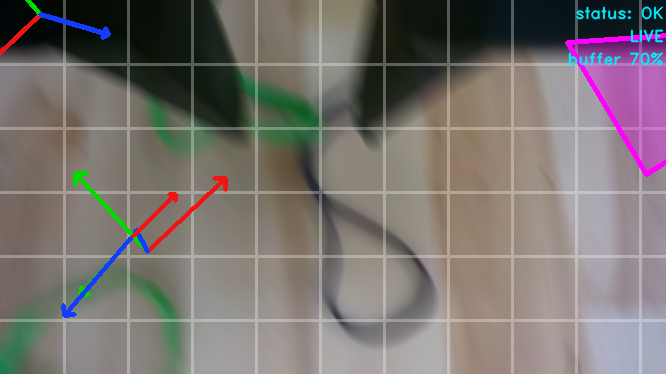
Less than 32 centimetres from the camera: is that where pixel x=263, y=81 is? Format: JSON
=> {"estimate": true}
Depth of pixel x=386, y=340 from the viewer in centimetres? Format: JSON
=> {"estimate_cm": 11.3}
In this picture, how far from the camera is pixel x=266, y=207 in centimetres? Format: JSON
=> {"estimate_cm": 12.5}
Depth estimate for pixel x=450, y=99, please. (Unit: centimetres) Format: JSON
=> {"estimate_cm": 12.6}
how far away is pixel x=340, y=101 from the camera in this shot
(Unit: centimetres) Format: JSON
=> {"estimate_cm": 13.0}
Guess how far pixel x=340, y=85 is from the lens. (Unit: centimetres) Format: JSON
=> {"estimate_cm": 13.2}
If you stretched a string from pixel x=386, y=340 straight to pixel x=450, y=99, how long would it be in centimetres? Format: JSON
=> {"estimate_cm": 9.0}
